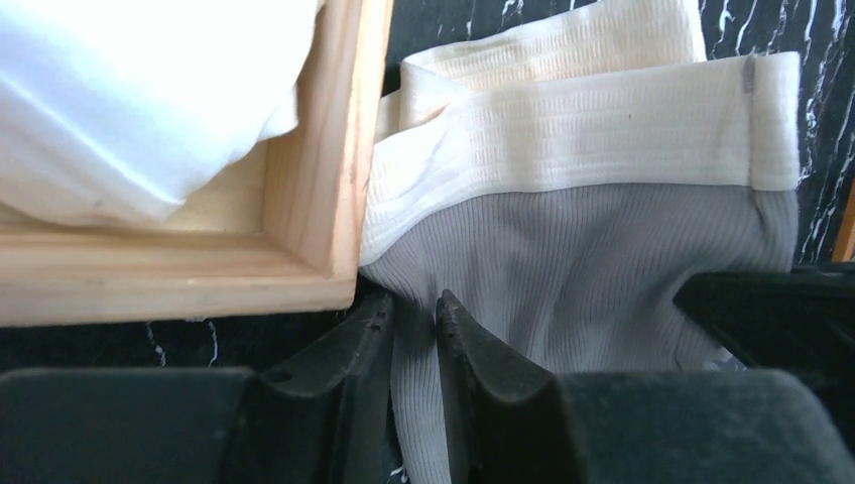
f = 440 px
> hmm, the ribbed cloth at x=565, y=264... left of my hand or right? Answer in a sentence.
Relative to the end effector, the ribbed cloth at x=565, y=264 falls on the right.
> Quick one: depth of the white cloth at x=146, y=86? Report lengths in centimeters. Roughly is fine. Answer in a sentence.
The depth of the white cloth at x=146, y=86 is 7 centimetres.
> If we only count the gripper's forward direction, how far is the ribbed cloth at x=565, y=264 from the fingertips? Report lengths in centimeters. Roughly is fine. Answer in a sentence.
The along-axis distance from the fingertips to the ribbed cloth at x=565, y=264 works out to 1 centimetre.
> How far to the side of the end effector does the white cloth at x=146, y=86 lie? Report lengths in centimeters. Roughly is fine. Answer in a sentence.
Relative to the jaws, the side-to-side position of the white cloth at x=146, y=86 is 4 centimetres left.
